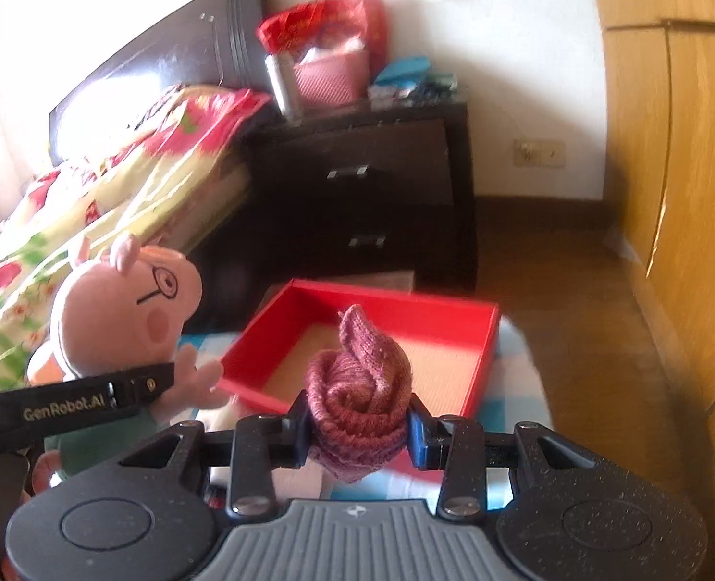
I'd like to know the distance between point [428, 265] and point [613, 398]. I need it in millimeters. roughly 540 mm
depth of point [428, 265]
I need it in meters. Around 0.886 m.
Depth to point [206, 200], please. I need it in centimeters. 73.4 cm from the camera.
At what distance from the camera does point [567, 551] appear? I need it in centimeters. Close to 3.7 cm.
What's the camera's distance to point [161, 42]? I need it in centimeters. Roughly 94.2 cm.
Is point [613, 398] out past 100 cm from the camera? no
